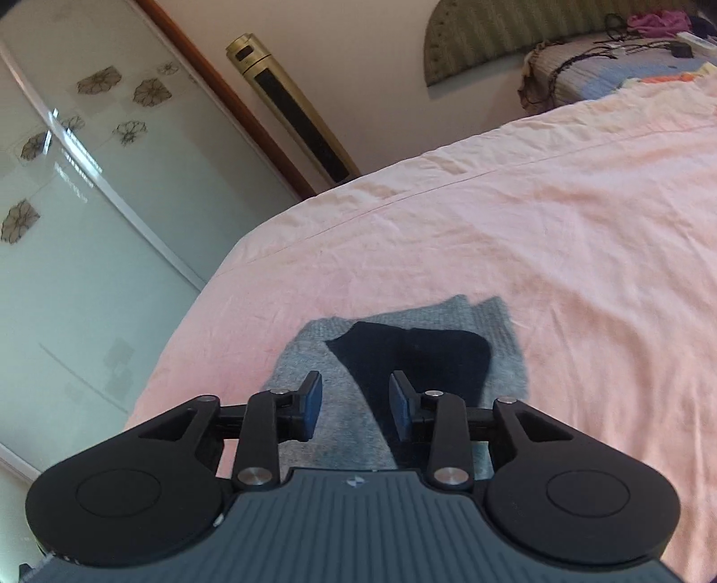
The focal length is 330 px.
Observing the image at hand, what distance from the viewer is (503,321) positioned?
0.21 m

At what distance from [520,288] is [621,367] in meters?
0.10

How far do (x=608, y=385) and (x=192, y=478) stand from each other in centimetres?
19.7

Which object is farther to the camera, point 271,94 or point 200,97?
point 200,97

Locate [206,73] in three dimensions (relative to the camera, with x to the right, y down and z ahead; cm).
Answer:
(-63.1, -97.1, 108.4)

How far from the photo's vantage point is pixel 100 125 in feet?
2.36

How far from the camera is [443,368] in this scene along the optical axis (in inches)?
7.55

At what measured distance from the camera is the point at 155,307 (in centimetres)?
81.5

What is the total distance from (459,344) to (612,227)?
16.4 cm

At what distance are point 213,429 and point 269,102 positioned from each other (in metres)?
1.19

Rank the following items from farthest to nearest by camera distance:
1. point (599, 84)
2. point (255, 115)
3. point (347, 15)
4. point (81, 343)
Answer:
point (255, 115) > point (347, 15) > point (81, 343) > point (599, 84)

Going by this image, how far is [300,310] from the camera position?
0.39 metres

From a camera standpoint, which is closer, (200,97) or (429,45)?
(429,45)

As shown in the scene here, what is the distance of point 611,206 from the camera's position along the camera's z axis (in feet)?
0.70

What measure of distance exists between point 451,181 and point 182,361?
485mm

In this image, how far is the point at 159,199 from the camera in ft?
2.93

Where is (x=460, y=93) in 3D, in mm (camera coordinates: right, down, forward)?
(381, -745, 992)

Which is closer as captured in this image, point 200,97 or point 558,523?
point 558,523

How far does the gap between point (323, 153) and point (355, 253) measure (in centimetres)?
84.7

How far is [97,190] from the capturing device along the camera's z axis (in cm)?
69.6

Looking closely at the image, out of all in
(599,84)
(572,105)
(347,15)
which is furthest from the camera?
(347,15)

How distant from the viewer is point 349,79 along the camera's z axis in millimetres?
1048

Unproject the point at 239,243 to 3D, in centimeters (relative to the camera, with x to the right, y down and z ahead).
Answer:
(-27.1, -13.3, 74.8)
